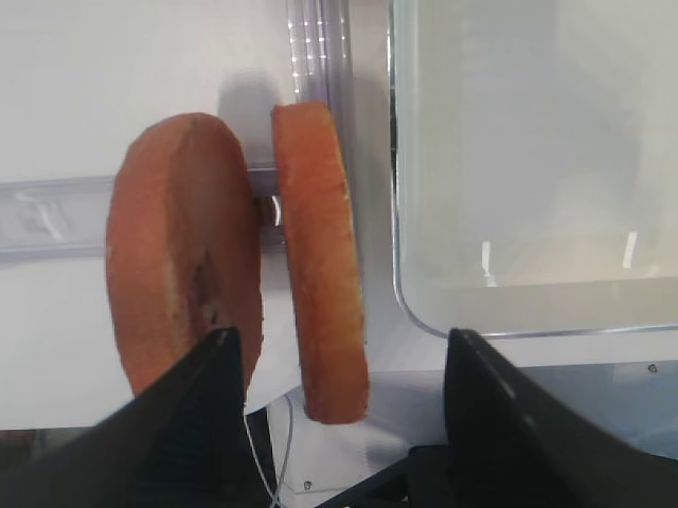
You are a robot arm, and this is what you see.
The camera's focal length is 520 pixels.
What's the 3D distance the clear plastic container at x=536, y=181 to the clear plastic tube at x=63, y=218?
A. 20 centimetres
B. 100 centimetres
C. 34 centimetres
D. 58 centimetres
A

